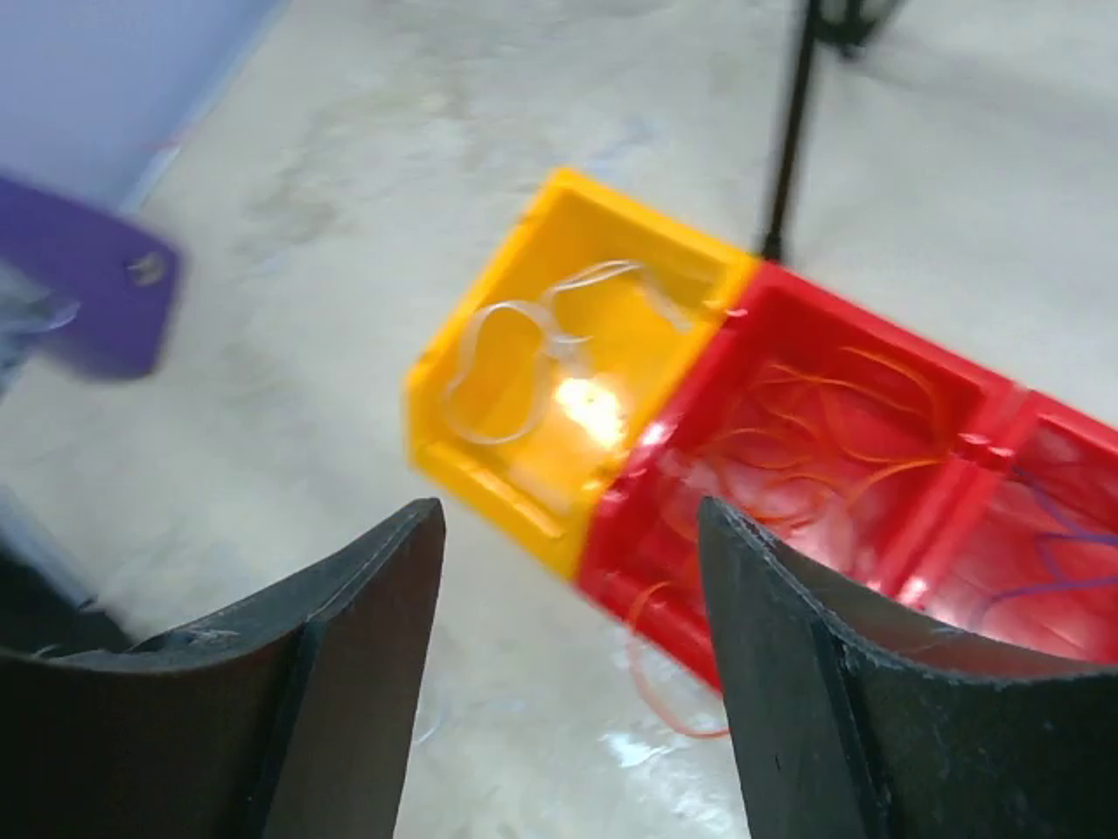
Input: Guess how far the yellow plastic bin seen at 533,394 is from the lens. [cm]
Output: 41.4
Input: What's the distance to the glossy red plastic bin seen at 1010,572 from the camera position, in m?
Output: 0.321
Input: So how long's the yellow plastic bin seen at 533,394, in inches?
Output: 7.0
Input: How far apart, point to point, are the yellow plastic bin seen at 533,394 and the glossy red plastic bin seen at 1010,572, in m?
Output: 0.263
